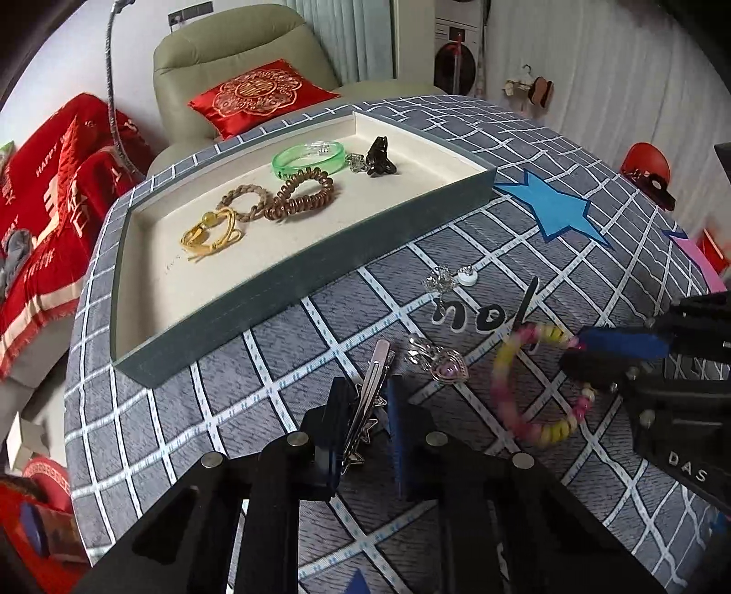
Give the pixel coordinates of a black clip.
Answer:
[380,158]

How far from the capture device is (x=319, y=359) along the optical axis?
139mm

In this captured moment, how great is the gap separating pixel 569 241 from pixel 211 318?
262mm

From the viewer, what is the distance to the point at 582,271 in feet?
0.55

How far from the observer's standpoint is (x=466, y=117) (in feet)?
1.21

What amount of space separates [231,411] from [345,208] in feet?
0.53

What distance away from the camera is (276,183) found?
238 mm

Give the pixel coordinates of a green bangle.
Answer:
(309, 158)

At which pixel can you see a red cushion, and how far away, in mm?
(256, 94), 651 mm

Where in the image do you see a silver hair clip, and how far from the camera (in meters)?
(373,384), 0.125 meters

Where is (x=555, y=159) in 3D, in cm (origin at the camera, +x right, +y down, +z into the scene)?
(24.7, -20.3, 27.1)

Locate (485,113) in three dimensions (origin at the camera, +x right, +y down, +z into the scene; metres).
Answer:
(0.215, -0.368, 0.394)

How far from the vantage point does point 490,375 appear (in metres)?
0.13

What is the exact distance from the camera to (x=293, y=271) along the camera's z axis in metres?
0.14

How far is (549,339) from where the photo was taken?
0.455 ft

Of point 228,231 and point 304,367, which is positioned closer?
point 304,367

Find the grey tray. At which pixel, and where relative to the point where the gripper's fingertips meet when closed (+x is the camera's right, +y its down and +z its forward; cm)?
[320,279], offset (-2.7, -5.4, 2.8)

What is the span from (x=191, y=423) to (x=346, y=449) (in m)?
0.08

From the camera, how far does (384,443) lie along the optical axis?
0.12 meters

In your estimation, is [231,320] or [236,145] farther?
[236,145]

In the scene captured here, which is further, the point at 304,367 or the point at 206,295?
the point at 206,295

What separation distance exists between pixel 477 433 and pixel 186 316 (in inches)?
5.83

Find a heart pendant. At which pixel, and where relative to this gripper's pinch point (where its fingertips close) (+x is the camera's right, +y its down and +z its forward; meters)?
(446, 366), offset (0.037, -0.009, 0.000)
